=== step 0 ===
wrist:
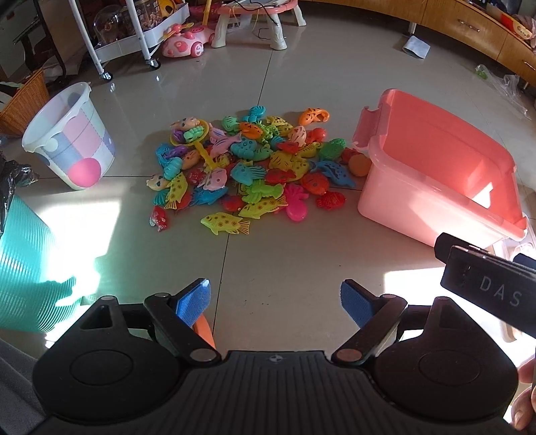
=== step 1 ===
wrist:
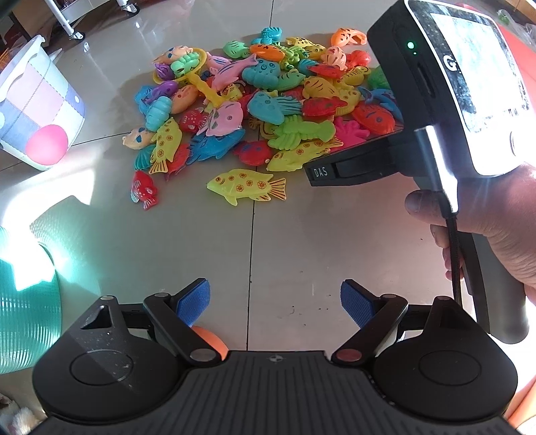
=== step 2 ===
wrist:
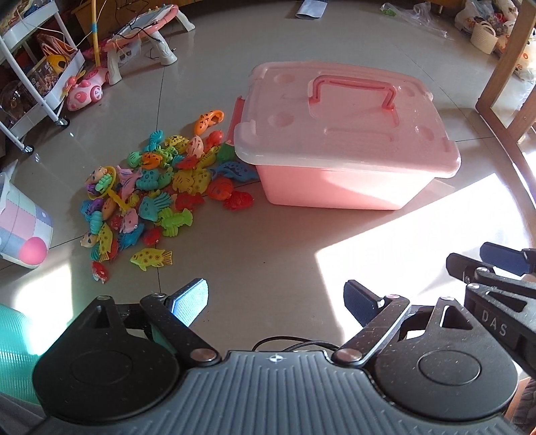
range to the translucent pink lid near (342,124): 261 mm
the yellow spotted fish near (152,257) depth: 366 mm
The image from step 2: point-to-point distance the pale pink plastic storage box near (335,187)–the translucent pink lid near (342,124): 91 mm
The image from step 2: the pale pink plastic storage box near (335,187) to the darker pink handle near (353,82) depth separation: 82 mm
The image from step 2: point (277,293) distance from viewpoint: 350 mm
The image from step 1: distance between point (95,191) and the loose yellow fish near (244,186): 213 mm
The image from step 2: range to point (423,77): 548 mm
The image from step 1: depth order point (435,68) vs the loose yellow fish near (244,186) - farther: the loose yellow fish near (244,186)
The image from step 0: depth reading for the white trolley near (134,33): 525 mm
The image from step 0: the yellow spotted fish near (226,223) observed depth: 380 mm
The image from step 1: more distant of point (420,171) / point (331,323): point (331,323)
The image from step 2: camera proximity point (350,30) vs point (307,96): point (307,96)
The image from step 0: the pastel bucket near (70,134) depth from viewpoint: 324 mm
